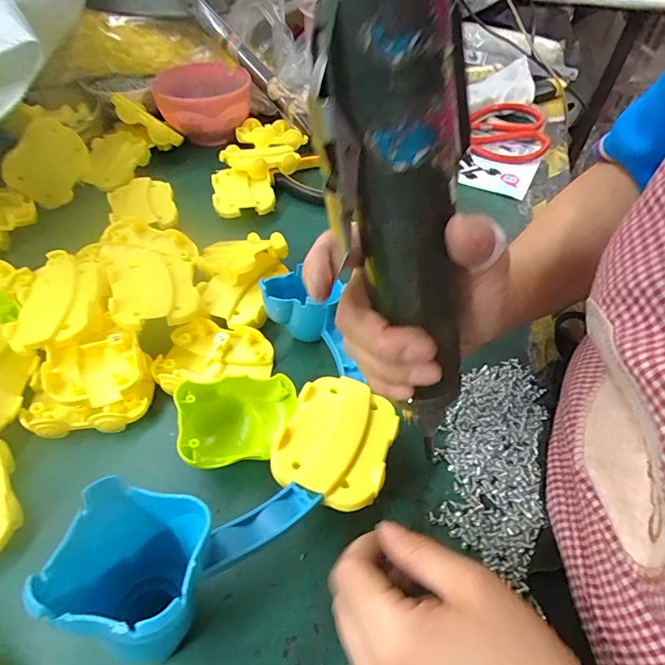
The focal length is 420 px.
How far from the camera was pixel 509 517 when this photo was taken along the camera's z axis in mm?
266

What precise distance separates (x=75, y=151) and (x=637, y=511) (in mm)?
543

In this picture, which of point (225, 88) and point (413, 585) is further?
point (225, 88)

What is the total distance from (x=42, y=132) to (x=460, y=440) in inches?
18.46

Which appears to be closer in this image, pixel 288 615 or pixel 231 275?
pixel 288 615

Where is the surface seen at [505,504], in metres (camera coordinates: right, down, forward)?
(0.110, 0.110, 0.271)

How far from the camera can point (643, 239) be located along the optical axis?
0.598 feet

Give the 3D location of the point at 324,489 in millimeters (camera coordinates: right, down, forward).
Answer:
(-4, 82, 223)

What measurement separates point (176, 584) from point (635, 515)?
226 millimetres

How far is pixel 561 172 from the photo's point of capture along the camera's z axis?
1.736ft

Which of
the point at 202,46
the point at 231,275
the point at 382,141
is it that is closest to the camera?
the point at 382,141

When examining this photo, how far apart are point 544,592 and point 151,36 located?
2.136 ft

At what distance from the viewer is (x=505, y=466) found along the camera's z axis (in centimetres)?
28.4

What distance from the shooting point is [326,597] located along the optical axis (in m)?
0.24

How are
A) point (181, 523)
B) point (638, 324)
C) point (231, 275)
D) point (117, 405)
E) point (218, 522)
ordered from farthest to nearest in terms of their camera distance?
1. point (231, 275)
2. point (117, 405)
3. point (218, 522)
4. point (181, 523)
5. point (638, 324)

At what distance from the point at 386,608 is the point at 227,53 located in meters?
0.64

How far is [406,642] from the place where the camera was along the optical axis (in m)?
0.16

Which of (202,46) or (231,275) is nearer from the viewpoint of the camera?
(231,275)

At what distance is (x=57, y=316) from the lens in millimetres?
307

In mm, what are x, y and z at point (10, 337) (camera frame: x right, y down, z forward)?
(-227, 3, 300)

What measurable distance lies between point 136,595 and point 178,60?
1.971ft

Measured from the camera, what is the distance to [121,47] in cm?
48.6

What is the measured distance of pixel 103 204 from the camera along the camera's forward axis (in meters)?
0.45
